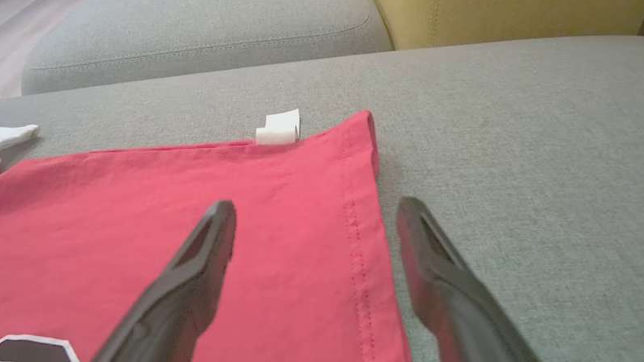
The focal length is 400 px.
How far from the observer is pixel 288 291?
0.187 metres

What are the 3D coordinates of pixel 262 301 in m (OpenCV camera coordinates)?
(-0.028, 0.056, 0.185)

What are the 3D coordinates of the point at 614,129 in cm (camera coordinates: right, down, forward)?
(19.5, -3.4, 26.9)

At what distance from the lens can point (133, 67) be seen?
1.818 feet

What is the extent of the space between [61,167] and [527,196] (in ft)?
0.947

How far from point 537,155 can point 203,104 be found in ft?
0.829

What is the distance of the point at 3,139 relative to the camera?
0.998 feet

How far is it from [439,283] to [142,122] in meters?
0.299

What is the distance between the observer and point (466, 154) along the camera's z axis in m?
0.256

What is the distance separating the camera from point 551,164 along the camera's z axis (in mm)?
245

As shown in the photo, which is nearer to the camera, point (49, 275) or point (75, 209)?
point (49, 275)

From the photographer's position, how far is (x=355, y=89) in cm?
33.1

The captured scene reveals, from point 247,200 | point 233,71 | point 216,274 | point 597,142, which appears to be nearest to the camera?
point 216,274

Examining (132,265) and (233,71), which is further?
(233,71)

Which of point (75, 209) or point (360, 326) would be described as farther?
point (75, 209)

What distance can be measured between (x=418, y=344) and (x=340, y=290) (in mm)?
40

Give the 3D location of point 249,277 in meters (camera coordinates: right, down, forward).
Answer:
(-0.035, 0.047, 0.194)

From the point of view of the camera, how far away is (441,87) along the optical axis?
0.327m

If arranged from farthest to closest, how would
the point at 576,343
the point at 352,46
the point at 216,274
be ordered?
the point at 352,46 > the point at 576,343 > the point at 216,274

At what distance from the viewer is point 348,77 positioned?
14.07 inches

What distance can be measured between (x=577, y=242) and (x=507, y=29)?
1.277ft

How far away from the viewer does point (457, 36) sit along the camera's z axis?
20.27 inches

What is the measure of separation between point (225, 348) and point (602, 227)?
19.6cm
